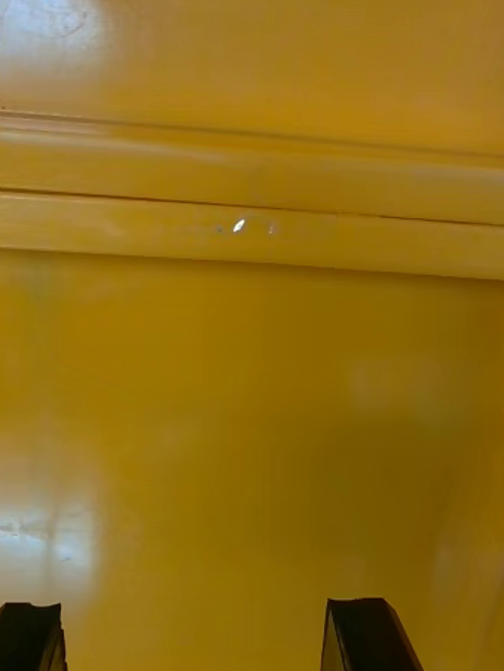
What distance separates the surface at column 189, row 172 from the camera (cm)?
~15.4 cm
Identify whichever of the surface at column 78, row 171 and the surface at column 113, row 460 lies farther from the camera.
the surface at column 113, row 460
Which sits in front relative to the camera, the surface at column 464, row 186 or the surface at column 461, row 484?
the surface at column 464, row 186
